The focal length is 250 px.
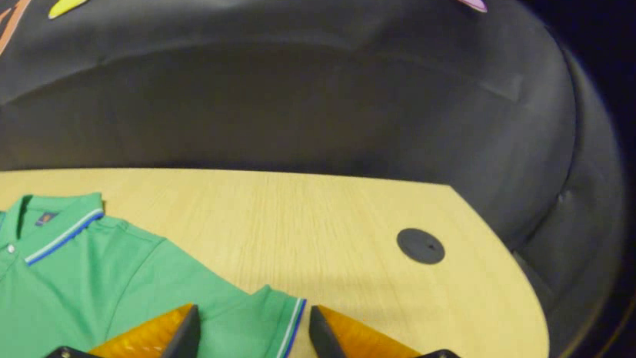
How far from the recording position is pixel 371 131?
31.8cm

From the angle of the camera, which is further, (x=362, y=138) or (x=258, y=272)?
(x=362, y=138)

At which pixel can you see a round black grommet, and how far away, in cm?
(421, 246), 21.7 cm

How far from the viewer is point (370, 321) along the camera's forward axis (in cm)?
13.4

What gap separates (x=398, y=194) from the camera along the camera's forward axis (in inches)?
12.12

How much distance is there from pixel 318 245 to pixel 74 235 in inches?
9.16

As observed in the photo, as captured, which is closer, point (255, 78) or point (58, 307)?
point (58, 307)

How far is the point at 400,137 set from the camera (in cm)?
32.6

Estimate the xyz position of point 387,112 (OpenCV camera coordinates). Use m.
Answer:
(0.094, -0.098, 0.304)

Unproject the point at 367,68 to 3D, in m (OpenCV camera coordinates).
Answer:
(0.068, -0.151, 0.269)

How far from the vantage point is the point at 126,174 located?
257 mm

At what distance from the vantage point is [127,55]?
20.4 cm

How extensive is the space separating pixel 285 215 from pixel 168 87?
0.739ft

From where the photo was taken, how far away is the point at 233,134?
295mm

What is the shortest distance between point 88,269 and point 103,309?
1.84 inches

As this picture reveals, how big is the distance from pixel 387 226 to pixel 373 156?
13.5 centimetres

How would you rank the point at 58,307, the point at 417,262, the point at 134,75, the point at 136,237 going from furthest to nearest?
the point at 134,75 > the point at 417,262 > the point at 136,237 > the point at 58,307

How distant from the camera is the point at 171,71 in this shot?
232 mm
